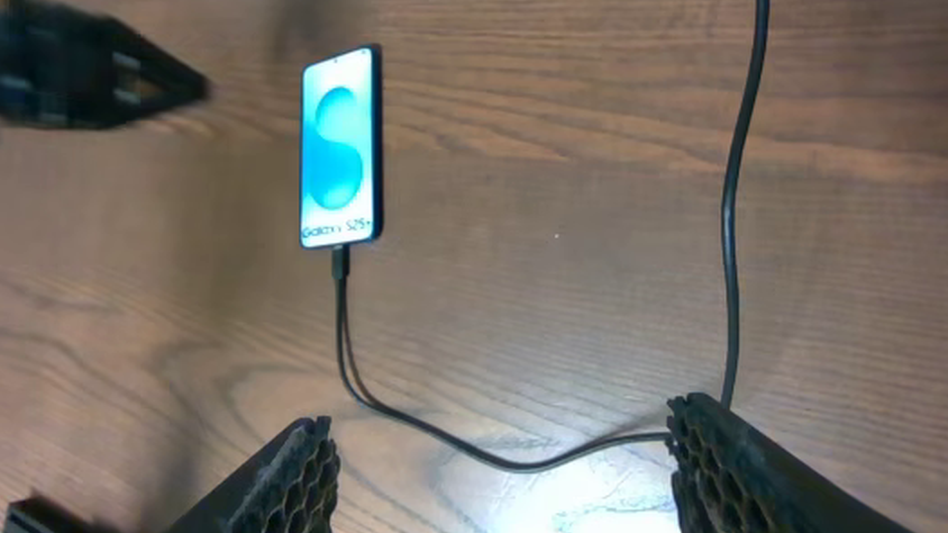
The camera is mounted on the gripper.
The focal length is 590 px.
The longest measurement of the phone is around 15.5 cm.
